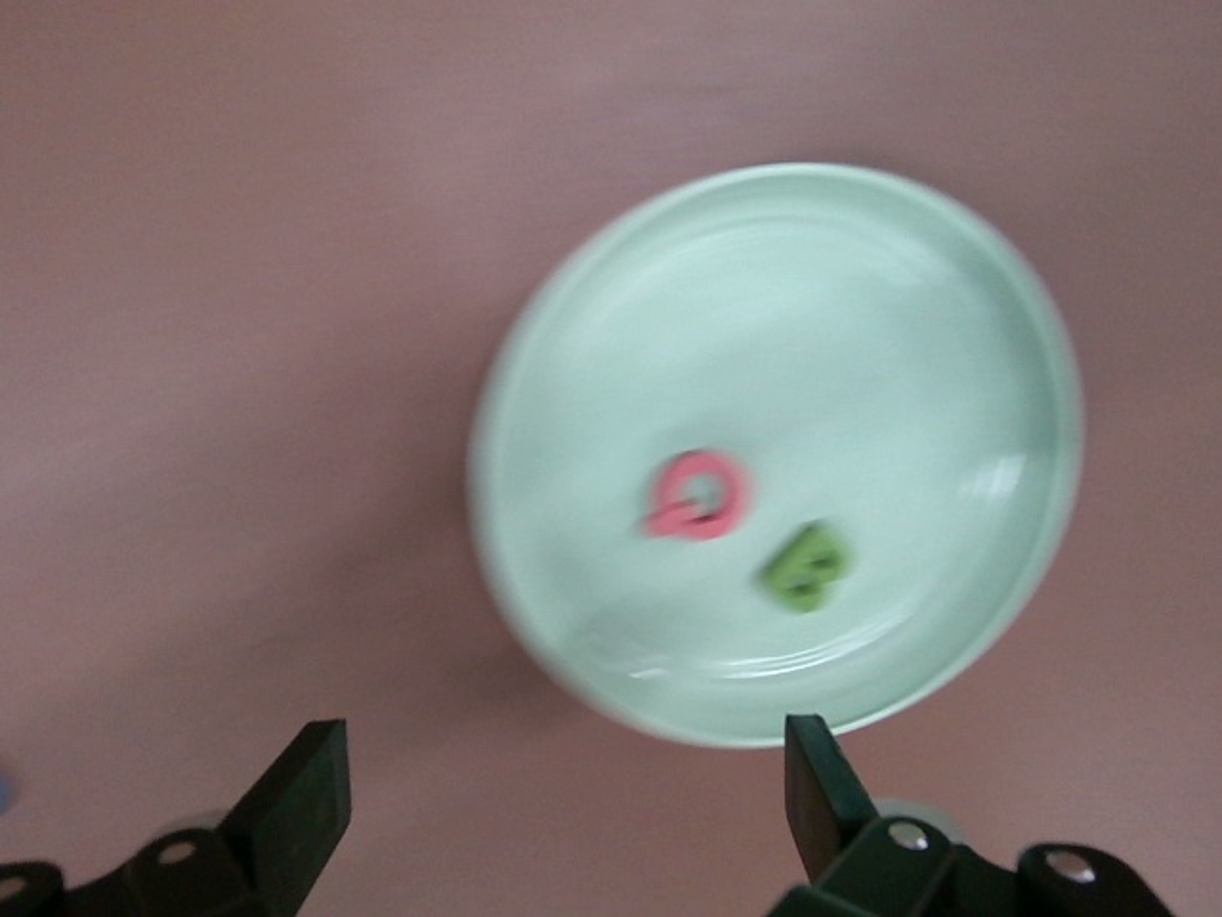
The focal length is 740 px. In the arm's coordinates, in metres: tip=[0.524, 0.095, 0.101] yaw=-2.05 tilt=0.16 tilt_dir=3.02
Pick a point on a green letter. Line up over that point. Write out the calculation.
Green letter: at (802, 566)
Going straight down, the gripper lands at: (565, 557)
Gap right in the image ≈ 0.086 m
Gap up in the image ≈ -0.008 m
Image right, in the arm's axes = (cos(yaw), sin(yaw)) = (cos(-2.05), sin(-2.05)) = (-0.461, -0.887)
Image up, in the arm's axes = (-sin(yaw), cos(yaw)) = (0.887, -0.461)
Move = gap right · image right + gap up · image up = 0.086 · (-0.461, -0.887) + (-0.008) · (0.887, -0.461) = (-0.047, -0.073) m
Target = tip + move = (0.524, 0.095) + (-0.047, -0.073) = (0.477, 0.022) m
Length of the move = √((-0.047)² + (-0.073)²) = 0.087 m
Lined up already (within 0.02 m)? 0.087 ≥ 0.02, so no
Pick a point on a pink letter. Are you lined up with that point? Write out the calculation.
Pink letter: at (695, 497)
Going straight down, the gripper lands at: (565, 557)
Gap right in the image ≈ 0.046 m
Gap up in the image ≈ 0.020 m
Image right, in the arm's axes = (cos(yaw), sin(yaw)) = (cos(-2.05), sin(-2.05)) = (-0.461, -0.887)
Image up, in the arm's axes = (-sin(yaw), cos(yaw)) = (0.887, -0.461)
Move = gap right · image right + gap up · image up = 0.046 · (-0.461, -0.887) + 0.020 · (0.887, -0.461) = (-0.003, -0.050) m
Target = tip + move = (0.524, 0.095) + (-0.003, -0.050) = (0.521, 0.045) m
Length of the move = √((-0.003)² + (-0.050)²) = 0.050 m
Lined up (within 0.02 m)? 0.050 ≥ 0.02, so no
